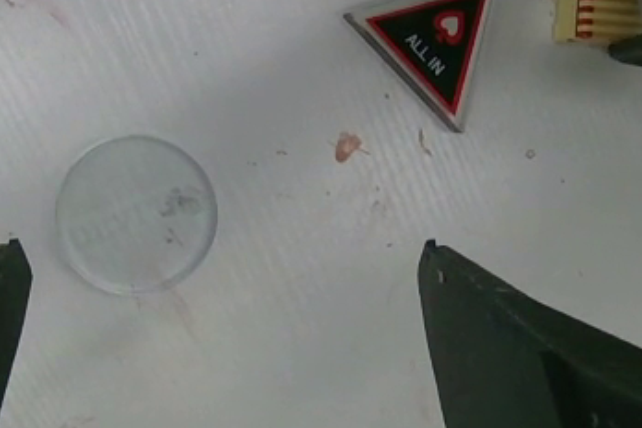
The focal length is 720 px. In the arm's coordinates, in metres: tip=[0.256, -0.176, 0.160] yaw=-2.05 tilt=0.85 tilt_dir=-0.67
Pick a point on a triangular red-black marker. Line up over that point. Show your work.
Triangular red-black marker: at (430, 39)
Where the gripper would land: (162, 206)
Offset right in the image ≈ 0.110 m
Offset up in the image ≈ 0.068 m
Image right, in the arm's axes = (cos(yaw), sin(yaw)) = (cos(-2.05), sin(-2.05)) = (-0.461, -0.887)
Image up, in the arm's axes = (-sin(yaw), cos(yaw)) = (0.887, -0.461)
Move = offset right · image right + offset up · image up = 0.110 · (-0.461, -0.887) + 0.068 · (0.887, -0.461) = (0.010, -0.129) m
New position = tip + move = (0.256, -0.176) + (0.010, -0.129) = (0.266, -0.305) m
Distance to move = √(0.010² + (-0.129)²) = 0.129 m
Lined up before the move (within 0.02 m)? 0.129 ≥ 0.02, so no
